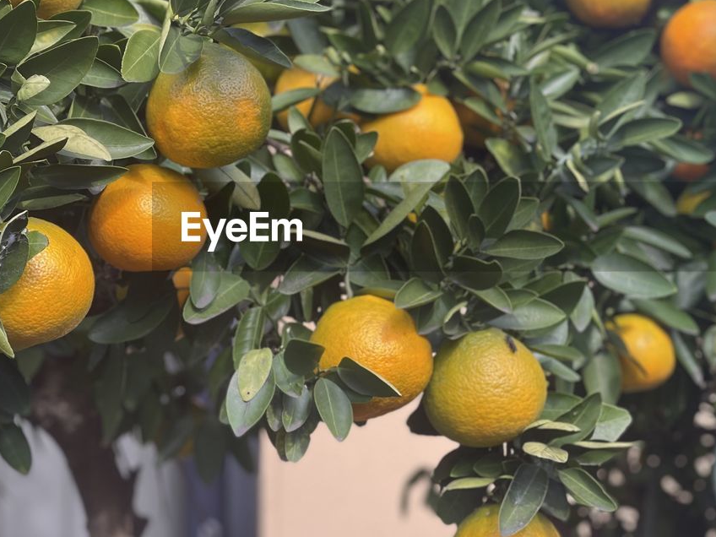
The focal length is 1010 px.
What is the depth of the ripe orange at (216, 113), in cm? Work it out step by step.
Edges: (208, 42), (208, 168)
Real size ~ 7.8 cm
Apparent size = 168 - 42 = 126 px
Depth = focal length * real size / apparent size = 1010 * 7.8 / 126 = 62.5 cm
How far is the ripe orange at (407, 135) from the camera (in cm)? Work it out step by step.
Edges: (362, 129), (462, 129)
Real size ~ 7.7 cm
Apparent size = 462 - 362 = 100 px
Depth = focal length * real size / apparent size = 1010 * 7.7 / 100 = 77.8 cm
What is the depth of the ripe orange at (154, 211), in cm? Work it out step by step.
Edges: (90, 214), (204, 214)
Real size ~ 7.2 cm
Apparent size = 204 - 90 = 114 px
Depth = focal length * real size / apparent size = 1010 * 7.2 / 114 = 63.8 cm
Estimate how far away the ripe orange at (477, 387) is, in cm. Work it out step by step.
Edges: (423, 392), (547, 392)
Real size ~ 8.2 cm
Apparent size = 547 - 423 = 124 px
Depth = focal length * real size / apparent size = 1010 * 8.2 / 124 = 66.8 cm
